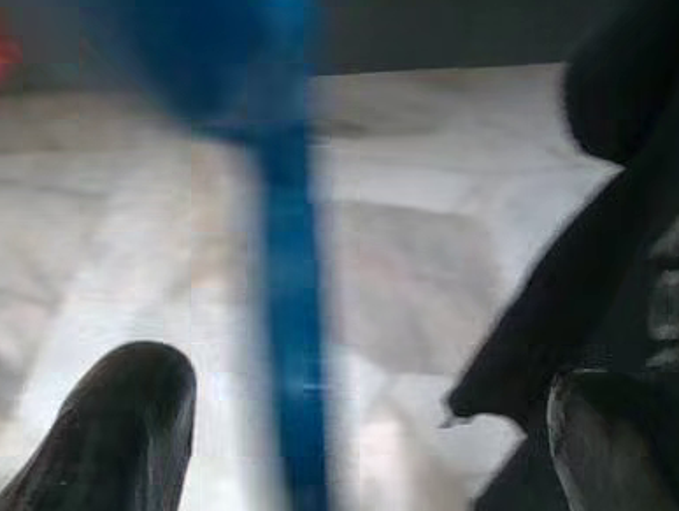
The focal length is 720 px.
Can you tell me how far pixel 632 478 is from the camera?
0.077 metres

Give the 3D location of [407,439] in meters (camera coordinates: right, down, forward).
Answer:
(0.078, 0.212, 0.807)

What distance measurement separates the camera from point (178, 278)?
90.8 cm

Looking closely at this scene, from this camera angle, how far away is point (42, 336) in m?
0.861

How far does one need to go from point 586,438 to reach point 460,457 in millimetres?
748

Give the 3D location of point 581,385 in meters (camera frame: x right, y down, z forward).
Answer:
(0.032, 0.017, 0.093)

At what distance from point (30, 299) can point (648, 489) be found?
0.921 m

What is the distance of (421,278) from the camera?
3.002ft

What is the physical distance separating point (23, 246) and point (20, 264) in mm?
27

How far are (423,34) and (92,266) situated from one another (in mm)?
500

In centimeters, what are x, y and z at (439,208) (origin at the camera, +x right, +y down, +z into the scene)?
(13.3, -6.2, 97.4)

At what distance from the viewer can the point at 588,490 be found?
0.089m

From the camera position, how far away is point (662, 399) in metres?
0.082

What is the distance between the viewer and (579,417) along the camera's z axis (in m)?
0.090

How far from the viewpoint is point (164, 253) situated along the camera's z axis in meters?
0.928

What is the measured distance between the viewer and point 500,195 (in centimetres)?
98.8

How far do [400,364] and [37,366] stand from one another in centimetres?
44.1
